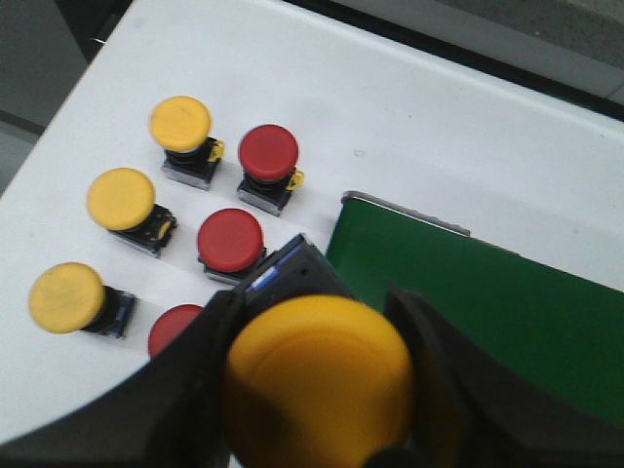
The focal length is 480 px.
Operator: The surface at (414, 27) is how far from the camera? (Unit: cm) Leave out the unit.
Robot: 41.7
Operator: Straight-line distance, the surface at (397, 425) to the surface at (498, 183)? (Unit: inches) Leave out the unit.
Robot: 12.8
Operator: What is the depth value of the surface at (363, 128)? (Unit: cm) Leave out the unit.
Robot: 39.1
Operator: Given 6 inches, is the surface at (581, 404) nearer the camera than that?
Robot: No
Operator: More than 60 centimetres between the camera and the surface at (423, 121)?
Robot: No
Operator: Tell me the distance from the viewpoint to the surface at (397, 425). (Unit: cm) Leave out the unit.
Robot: 9.3
